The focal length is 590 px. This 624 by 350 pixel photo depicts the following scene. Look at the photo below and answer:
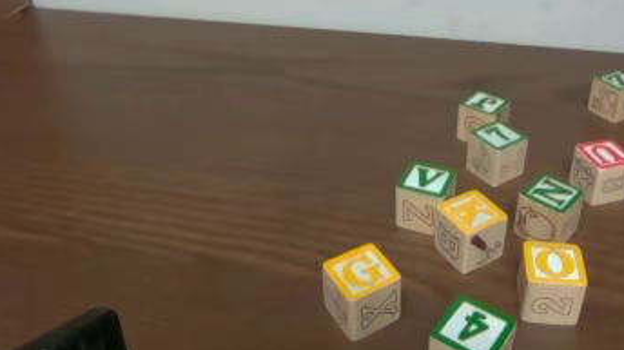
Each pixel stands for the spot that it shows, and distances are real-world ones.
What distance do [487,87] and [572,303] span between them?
0.869 feet

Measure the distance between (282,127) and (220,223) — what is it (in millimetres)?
117

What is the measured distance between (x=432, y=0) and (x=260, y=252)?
0.352 m

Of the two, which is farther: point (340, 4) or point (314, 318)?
point (340, 4)

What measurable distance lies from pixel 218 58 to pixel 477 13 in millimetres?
262

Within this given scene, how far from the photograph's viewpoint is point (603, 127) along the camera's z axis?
1.438 feet

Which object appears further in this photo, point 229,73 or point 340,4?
point 340,4

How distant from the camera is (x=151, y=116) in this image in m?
0.498

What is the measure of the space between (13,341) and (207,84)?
0.910ft

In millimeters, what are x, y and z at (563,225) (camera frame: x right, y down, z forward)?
(144, 29, 322)

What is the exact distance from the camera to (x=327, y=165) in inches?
16.70

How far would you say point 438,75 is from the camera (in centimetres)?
53.0

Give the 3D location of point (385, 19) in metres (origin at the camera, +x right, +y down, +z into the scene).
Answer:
(0.078, -0.164, 0.609)

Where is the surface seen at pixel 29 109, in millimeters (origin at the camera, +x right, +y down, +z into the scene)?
(-227, -55, 520)

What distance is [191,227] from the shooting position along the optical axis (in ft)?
1.247

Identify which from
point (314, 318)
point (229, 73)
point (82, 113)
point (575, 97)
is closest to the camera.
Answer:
point (314, 318)

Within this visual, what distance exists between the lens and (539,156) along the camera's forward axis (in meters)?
0.413

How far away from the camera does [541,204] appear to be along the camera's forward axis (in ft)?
1.067

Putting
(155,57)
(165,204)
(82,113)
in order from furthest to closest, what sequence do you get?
1. (155,57)
2. (82,113)
3. (165,204)

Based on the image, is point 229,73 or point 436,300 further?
point 229,73

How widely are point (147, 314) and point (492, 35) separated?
16.91 inches

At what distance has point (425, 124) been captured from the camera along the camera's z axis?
0.459 metres

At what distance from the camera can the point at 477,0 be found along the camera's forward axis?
568 millimetres
